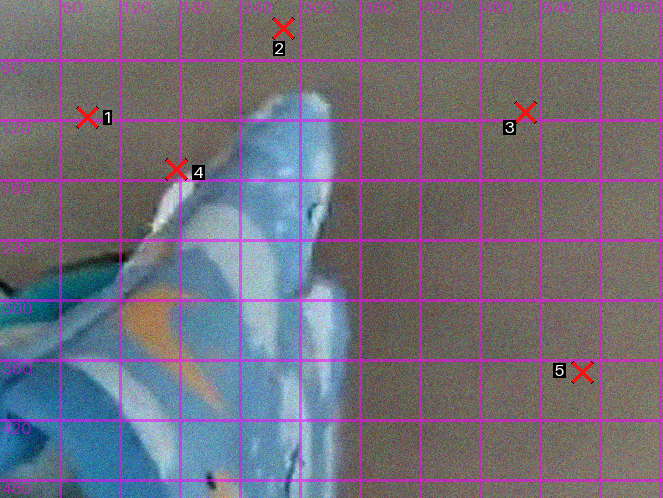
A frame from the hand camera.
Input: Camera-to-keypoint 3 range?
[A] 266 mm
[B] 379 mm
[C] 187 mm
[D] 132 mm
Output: B
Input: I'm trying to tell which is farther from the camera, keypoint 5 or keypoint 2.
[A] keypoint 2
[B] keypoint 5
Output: B
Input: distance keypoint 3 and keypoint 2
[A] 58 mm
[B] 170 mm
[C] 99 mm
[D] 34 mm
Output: C
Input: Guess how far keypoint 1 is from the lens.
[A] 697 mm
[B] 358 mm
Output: B
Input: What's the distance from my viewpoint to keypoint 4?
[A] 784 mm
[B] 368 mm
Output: B
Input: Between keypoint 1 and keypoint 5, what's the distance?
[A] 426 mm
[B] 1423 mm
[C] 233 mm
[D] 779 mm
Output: C
